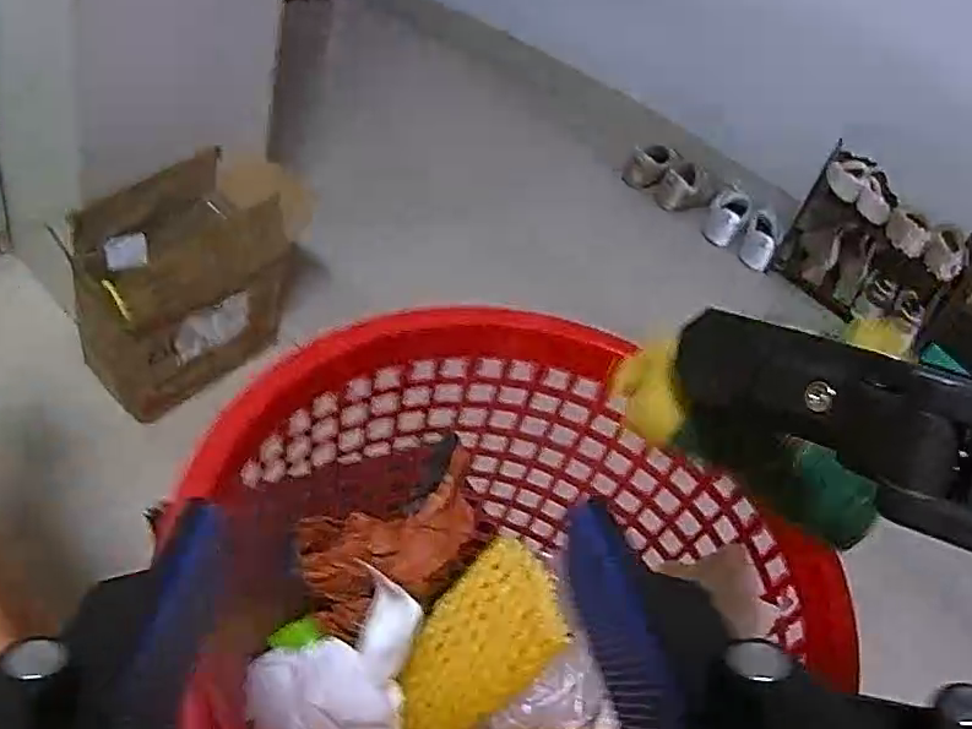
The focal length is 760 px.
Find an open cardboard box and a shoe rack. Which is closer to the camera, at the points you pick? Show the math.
Open cardboard box: at (184, 277), depth ≈ 91.2 cm
Shoe rack: at (870, 240), depth ≈ 136.4 cm
Comparison: 91.2 < 136.4
Closer to the camera: open cardboard box
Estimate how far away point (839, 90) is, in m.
1.463
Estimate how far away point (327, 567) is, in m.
0.254
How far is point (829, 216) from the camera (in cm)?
141.4
